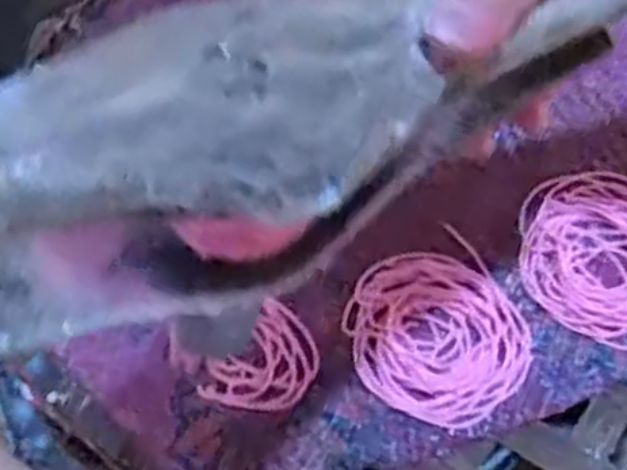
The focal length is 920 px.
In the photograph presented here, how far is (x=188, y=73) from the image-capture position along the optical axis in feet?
0.75

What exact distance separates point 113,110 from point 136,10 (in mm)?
321

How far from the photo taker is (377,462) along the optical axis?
0.39 m

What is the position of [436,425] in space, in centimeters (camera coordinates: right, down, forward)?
(5.3, 8.2, 39.7)

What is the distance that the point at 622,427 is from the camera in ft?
1.30

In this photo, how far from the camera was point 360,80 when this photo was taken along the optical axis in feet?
0.79

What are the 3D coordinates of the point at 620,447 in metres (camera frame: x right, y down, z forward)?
(0.132, 0.091, 0.393)

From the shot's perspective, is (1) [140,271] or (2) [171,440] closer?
(1) [140,271]

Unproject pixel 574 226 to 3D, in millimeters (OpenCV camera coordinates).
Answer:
(126, -4, 440)

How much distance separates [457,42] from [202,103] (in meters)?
0.07

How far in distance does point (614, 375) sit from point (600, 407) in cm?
1.5

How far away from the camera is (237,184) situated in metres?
0.22

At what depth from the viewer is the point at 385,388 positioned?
15.94 inches

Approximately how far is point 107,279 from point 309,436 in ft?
0.56

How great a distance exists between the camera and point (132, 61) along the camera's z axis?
0.23 metres

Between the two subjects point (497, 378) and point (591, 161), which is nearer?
point (497, 378)

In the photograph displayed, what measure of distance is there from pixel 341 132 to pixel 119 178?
5.7cm

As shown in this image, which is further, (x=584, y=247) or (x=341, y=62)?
(x=584, y=247)

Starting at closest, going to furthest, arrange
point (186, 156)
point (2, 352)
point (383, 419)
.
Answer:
1. point (186, 156)
2. point (2, 352)
3. point (383, 419)

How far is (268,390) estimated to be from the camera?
1.334 ft

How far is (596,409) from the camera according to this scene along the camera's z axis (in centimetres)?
40.1

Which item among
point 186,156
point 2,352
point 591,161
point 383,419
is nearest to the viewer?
point 186,156

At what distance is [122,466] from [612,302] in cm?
22.9
